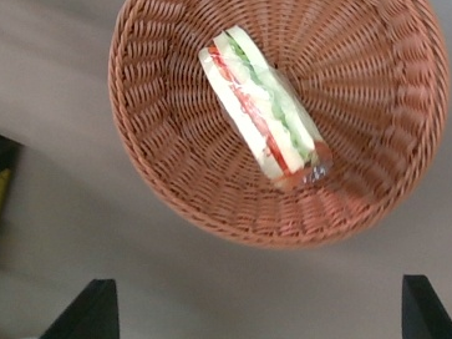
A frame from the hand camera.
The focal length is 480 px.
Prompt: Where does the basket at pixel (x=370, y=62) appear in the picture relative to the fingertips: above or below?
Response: Above

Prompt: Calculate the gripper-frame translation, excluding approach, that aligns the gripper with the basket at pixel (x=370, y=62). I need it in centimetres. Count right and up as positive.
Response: [8.6, 4.5]

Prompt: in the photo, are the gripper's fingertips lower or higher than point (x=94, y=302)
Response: Higher

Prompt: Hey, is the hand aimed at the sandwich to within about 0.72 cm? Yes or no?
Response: No

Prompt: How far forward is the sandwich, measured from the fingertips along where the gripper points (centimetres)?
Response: 22.2

